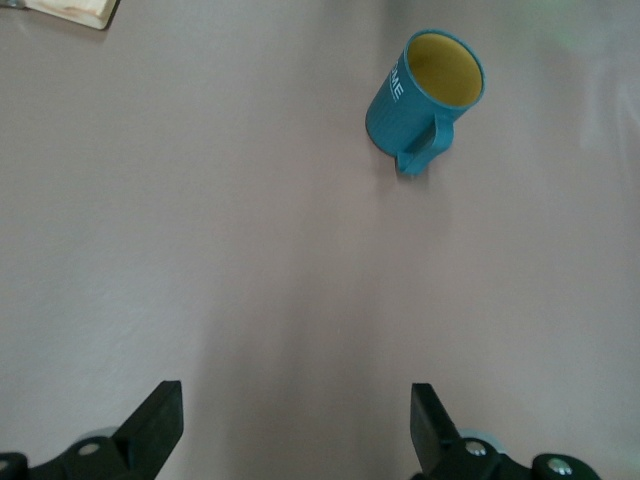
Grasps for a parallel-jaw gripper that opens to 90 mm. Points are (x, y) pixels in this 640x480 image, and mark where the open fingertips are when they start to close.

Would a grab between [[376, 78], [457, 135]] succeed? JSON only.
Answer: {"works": true}

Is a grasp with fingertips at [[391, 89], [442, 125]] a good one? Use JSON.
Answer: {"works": false, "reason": "too_narrow"}

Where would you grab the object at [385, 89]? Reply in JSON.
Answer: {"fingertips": [[384, 66], [464, 122]]}

